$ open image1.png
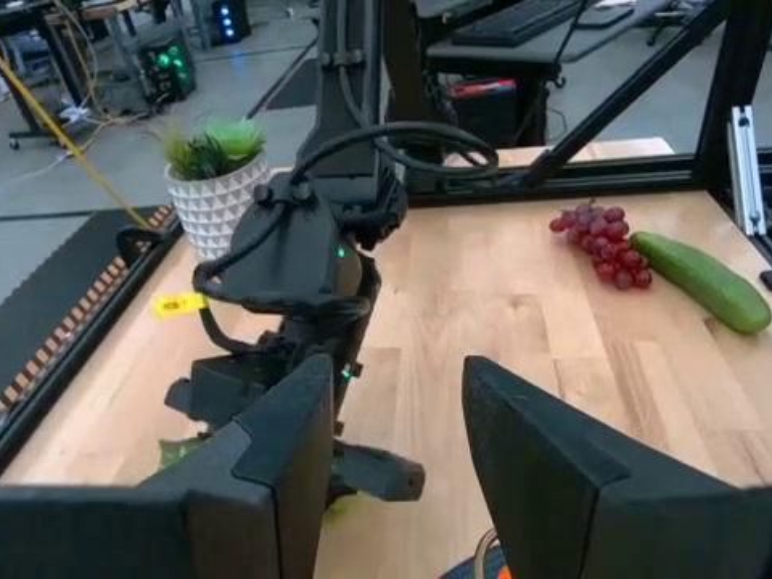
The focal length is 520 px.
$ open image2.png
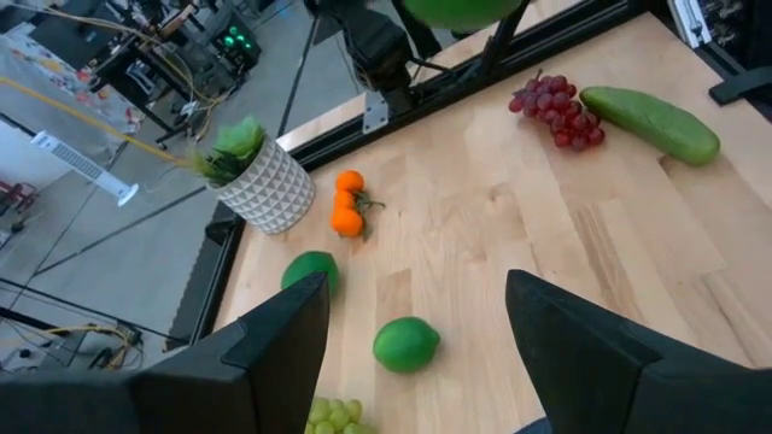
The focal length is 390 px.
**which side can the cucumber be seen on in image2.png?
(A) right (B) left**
A

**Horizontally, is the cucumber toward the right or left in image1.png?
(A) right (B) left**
A

